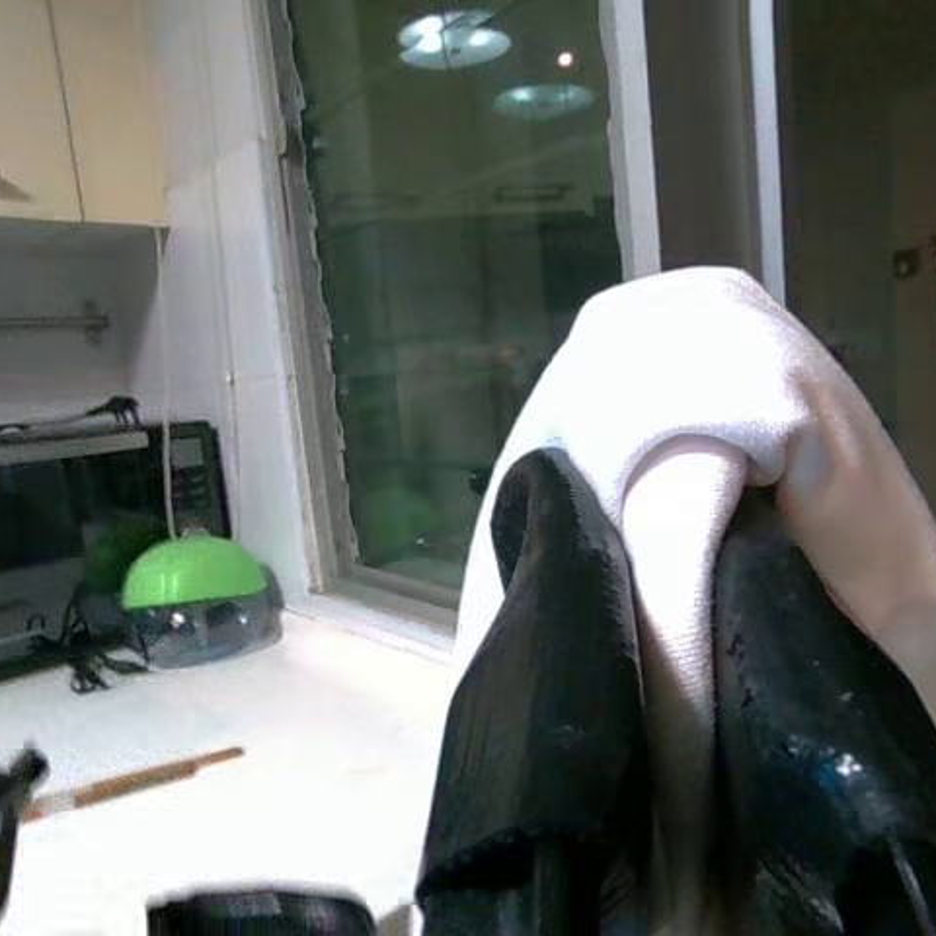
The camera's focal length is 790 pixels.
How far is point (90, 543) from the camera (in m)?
1.096
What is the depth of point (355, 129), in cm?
95.9
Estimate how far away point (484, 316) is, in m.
0.867
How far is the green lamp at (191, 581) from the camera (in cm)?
101.8
